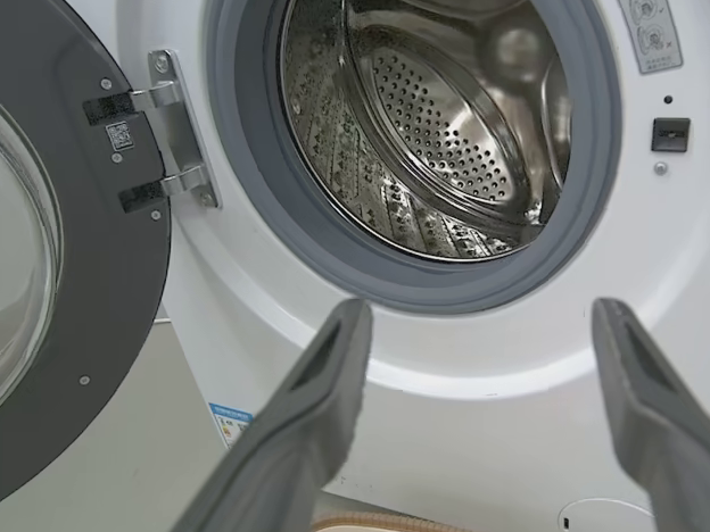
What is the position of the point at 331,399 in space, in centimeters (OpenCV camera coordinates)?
(-0.4, 2.1, 9.2)

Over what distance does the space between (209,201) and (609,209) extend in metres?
0.369

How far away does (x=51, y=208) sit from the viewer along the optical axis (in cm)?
47.2

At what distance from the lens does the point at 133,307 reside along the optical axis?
0.533m

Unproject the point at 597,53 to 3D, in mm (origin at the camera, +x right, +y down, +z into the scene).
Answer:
(150, -134, 336)

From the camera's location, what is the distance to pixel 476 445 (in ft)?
1.758

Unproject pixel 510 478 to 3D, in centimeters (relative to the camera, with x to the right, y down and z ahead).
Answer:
(15.1, 21.0, 53.6)

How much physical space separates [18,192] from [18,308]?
0.088 metres

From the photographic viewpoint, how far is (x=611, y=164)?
1.193 feet

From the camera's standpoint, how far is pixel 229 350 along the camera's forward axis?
651 mm

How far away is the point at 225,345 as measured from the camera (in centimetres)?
64.9

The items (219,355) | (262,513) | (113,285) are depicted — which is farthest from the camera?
(219,355)

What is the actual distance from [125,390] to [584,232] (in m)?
0.904

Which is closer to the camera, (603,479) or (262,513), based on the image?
(262,513)

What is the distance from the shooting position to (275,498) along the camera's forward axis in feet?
0.250

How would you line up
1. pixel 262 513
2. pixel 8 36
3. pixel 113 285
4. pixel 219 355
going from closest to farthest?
pixel 262 513 < pixel 8 36 < pixel 113 285 < pixel 219 355

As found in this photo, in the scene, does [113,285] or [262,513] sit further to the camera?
[113,285]

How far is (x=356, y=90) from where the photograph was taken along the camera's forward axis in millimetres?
822

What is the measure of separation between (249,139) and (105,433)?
65.5cm

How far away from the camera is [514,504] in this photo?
553mm

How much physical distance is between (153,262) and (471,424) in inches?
12.66

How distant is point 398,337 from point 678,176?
28.9 cm

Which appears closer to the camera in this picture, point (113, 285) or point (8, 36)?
point (8, 36)
